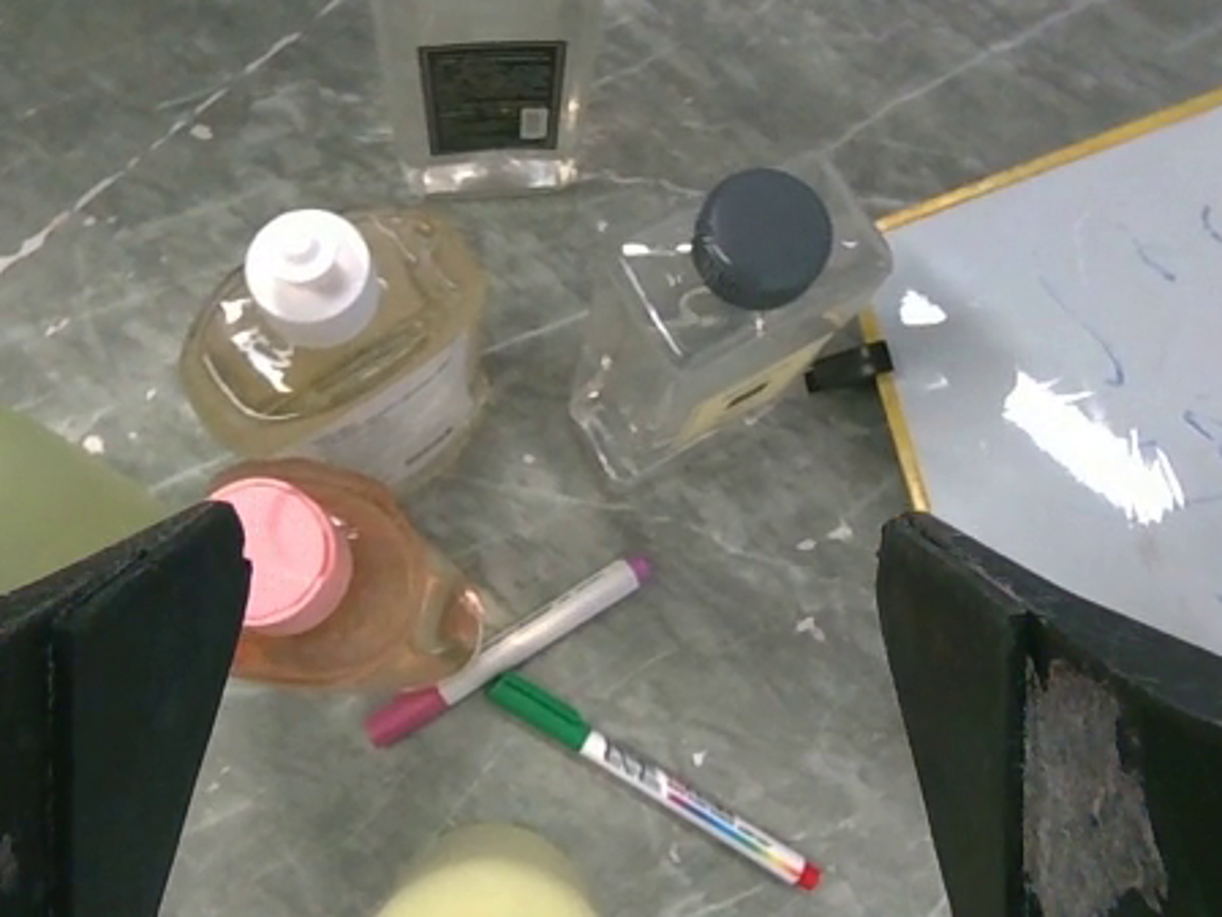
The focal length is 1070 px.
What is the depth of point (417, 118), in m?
0.40
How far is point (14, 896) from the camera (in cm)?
8.7
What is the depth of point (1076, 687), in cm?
9.3
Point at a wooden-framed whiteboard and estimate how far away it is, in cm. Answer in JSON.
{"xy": [1166, 336], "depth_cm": 38.5}
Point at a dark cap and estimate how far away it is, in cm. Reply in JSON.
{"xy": [760, 243], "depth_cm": 27.5}
